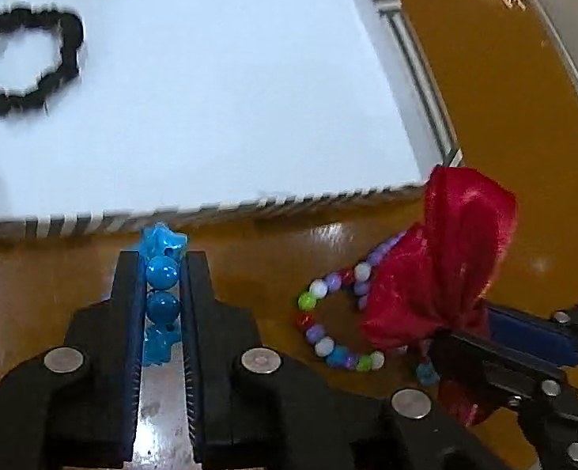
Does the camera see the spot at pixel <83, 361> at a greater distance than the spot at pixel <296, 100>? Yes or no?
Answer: No.
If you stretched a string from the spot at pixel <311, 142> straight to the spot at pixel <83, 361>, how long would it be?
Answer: About 22 centimetres.
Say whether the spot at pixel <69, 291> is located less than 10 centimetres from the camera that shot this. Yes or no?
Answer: No.
